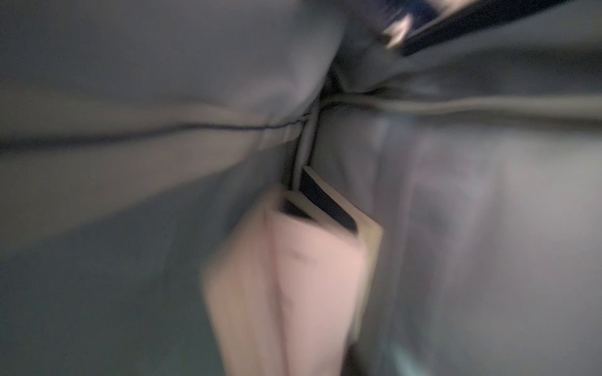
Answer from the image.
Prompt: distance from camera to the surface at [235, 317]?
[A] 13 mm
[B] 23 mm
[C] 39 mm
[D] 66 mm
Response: [D] 66 mm

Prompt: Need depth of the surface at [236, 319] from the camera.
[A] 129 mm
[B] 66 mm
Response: [B] 66 mm

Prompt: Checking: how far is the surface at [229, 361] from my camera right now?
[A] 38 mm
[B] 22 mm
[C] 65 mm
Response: [C] 65 mm

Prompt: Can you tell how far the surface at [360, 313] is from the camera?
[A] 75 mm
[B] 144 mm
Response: [A] 75 mm

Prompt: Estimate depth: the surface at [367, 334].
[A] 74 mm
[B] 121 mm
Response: [A] 74 mm

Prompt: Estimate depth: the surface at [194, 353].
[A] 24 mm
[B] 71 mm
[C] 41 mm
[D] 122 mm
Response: [B] 71 mm

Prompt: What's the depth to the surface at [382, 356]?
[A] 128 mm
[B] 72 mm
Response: [B] 72 mm

